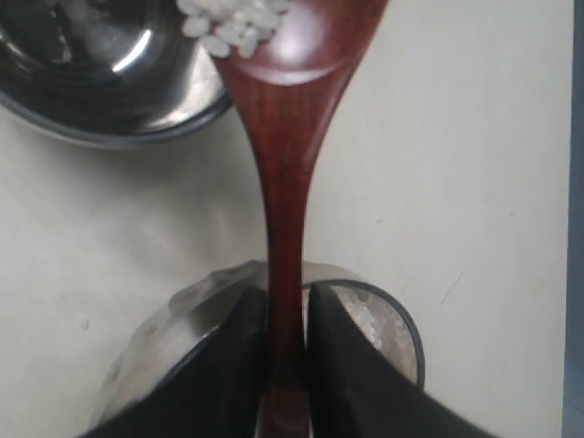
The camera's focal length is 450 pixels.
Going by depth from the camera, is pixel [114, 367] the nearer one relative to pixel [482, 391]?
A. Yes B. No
A.
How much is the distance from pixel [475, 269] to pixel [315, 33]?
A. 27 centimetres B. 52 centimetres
A.
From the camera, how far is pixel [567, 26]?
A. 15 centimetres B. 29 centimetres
B.
